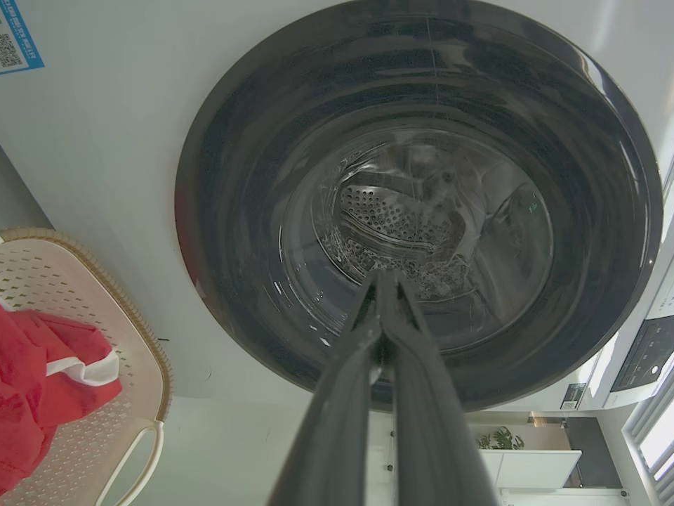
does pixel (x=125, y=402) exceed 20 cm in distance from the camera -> Yes
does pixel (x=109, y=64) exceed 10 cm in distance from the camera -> Yes
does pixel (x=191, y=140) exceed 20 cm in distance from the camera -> Yes
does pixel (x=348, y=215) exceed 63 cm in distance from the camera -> No
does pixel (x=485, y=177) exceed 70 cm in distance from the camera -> No
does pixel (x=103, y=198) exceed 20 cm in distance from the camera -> Yes
